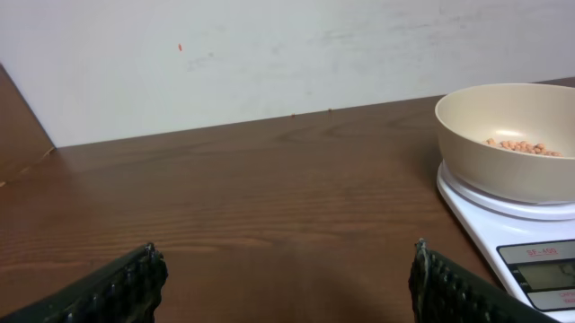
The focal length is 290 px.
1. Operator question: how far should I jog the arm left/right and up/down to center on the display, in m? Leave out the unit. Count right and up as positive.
[0.203, -0.104]
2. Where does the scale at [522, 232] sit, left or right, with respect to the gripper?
right
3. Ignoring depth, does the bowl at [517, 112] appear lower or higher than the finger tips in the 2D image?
higher
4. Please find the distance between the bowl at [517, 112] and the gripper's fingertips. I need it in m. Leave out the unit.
0.373
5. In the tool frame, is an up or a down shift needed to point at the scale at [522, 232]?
down
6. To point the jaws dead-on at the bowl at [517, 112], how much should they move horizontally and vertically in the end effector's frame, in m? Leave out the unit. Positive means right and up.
[0.268, -0.024]
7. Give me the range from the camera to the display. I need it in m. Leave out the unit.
0.223
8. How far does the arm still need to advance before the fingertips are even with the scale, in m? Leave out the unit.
0.131
